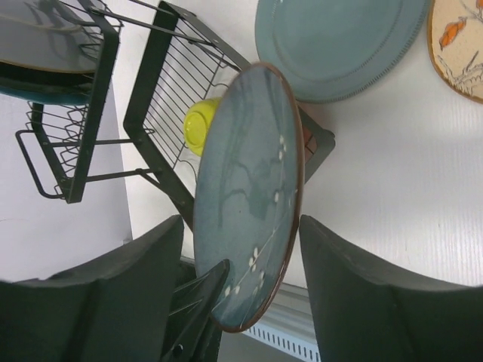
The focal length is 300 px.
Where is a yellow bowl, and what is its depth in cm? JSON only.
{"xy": [198, 118], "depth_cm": 47.9}
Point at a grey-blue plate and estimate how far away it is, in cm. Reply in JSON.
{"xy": [333, 47], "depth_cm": 36.6}
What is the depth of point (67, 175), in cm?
47.7
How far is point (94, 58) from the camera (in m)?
0.33
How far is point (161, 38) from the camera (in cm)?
56.6
